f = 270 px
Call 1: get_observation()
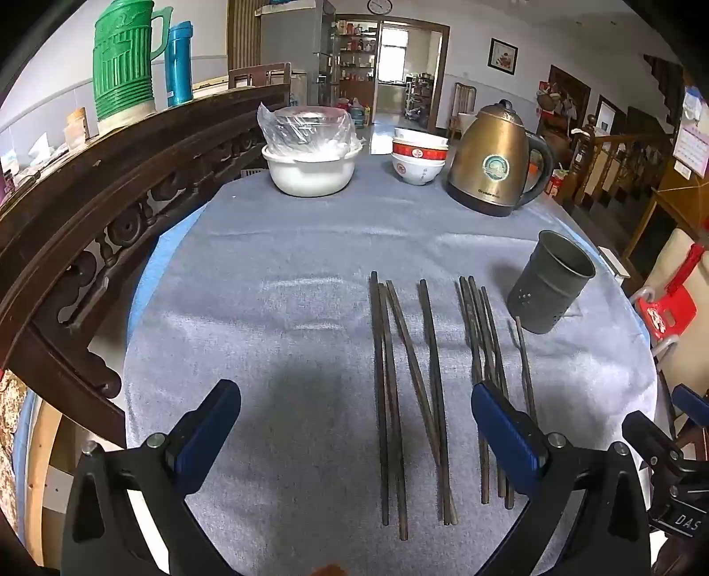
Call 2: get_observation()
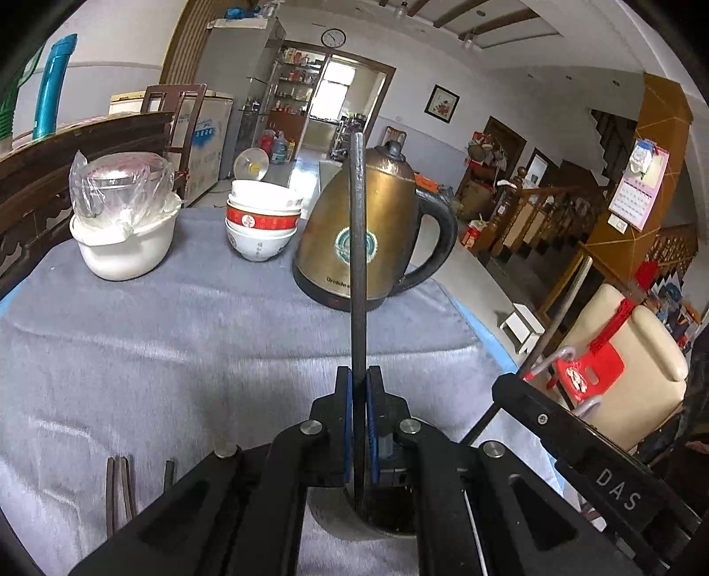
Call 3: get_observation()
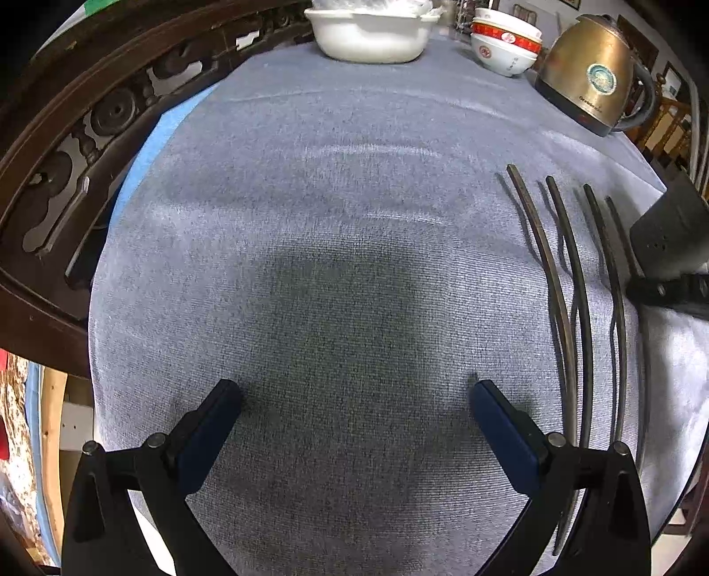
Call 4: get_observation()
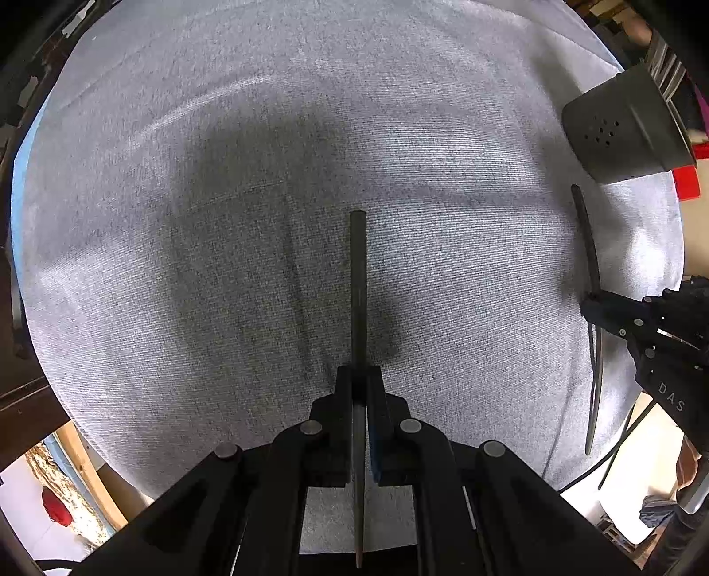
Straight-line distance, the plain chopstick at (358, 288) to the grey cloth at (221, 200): 77 millimeters.
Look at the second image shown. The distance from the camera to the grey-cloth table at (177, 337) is 251 millimeters.
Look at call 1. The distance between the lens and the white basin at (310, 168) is 427 millimeters.
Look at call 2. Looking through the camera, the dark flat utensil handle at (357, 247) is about 106 millimeters away.
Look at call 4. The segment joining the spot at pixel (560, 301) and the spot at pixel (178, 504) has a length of 193 millimeters.
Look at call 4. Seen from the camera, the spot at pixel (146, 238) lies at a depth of 107 millimeters.
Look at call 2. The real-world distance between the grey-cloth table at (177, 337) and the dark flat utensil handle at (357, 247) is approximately 250 millimeters.
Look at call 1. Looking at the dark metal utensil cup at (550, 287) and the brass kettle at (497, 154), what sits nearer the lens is the dark metal utensil cup.
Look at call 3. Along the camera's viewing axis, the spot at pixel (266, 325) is 125 millimeters out.
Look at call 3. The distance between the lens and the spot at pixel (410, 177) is 161 millimeters.
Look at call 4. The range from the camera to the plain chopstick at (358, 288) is 116 millimeters.
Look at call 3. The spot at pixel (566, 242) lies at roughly 140 millimeters from the camera.
